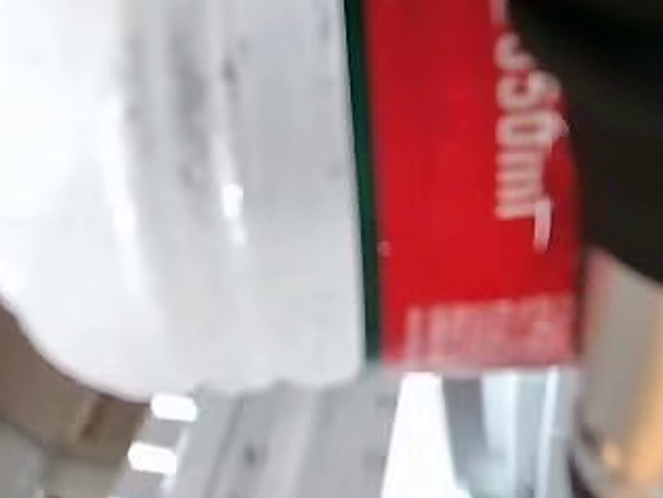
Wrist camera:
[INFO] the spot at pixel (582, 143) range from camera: 0.061 m
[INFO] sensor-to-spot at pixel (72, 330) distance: 0.086 m
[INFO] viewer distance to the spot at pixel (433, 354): 0.084 m
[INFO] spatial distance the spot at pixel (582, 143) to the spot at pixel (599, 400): 0.032 m
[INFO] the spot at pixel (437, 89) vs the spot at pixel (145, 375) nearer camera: the spot at pixel (437, 89)
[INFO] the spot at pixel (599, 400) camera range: 0.076 m
